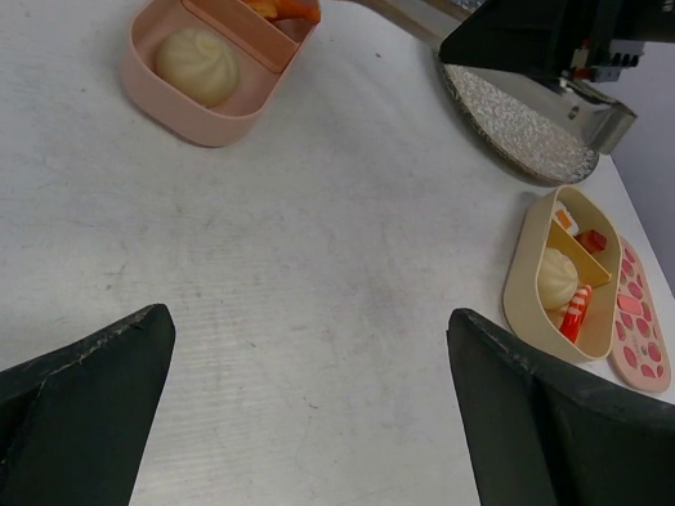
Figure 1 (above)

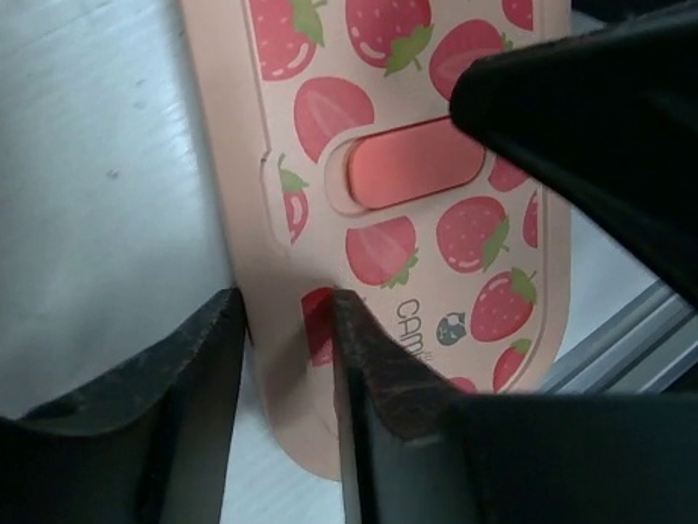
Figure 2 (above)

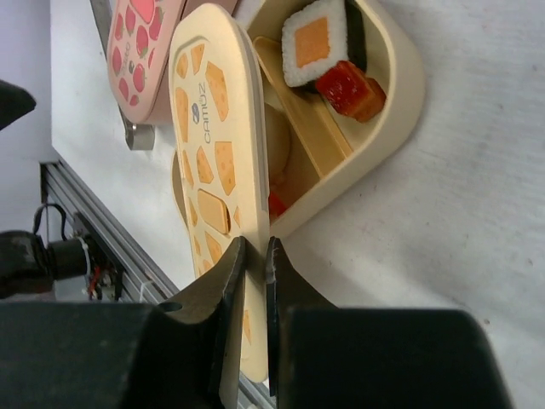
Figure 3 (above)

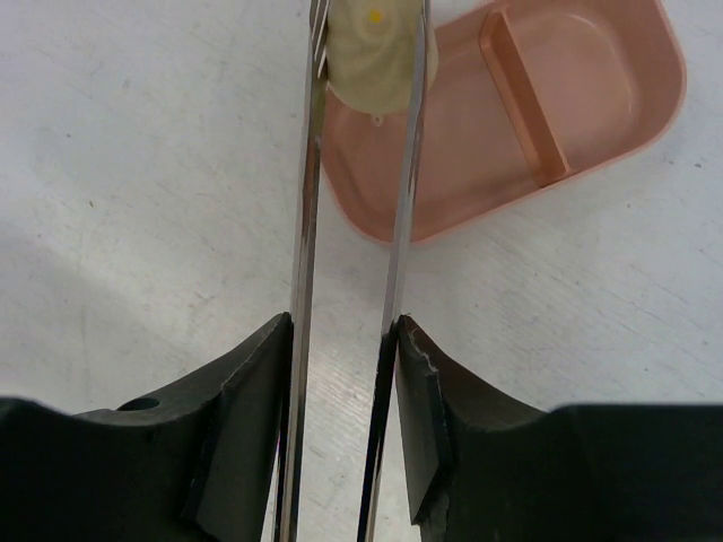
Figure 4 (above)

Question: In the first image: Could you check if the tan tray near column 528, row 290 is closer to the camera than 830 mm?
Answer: Yes

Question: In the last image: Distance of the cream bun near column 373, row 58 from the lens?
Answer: Roughly 146 mm

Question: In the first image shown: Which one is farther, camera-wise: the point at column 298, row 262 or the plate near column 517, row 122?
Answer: The plate near column 517, row 122

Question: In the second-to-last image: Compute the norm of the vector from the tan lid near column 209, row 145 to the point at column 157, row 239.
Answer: Roughly 265 mm

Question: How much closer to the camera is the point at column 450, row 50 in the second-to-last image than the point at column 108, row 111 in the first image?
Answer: 180 mm

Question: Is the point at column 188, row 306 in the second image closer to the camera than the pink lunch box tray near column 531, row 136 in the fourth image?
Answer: Yes

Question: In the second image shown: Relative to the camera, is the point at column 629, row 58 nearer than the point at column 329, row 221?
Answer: Yes

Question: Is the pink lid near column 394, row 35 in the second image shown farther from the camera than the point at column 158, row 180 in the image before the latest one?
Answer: No

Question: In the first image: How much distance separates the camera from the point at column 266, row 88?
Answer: Roughly 412 mm

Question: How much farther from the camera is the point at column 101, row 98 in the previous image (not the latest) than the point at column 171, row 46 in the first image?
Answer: 118 mm

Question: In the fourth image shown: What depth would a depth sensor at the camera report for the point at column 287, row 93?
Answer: Roughly 276 mm

